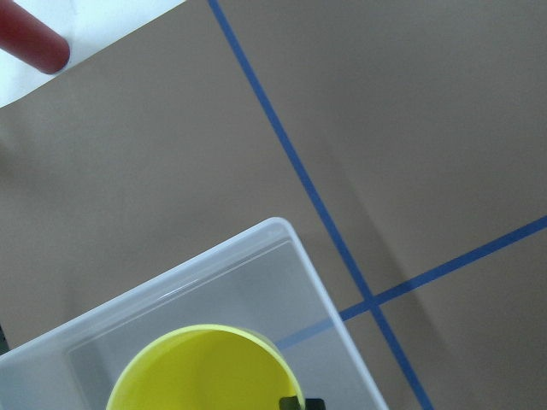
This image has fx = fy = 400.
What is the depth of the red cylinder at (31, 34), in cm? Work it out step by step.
True size ≈ 5.8 cm
Edge pixels: (16, 55), (40, 22)
Size in the image = √((40 - 16)² + (55 - 22)²) = 41 px
Depth = focal length × true size / size in the image = 400 × 5.8 / 41 = 56.6 cm
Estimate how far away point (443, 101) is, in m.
0.41
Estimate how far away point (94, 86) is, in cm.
48.0
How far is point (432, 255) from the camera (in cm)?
39.2
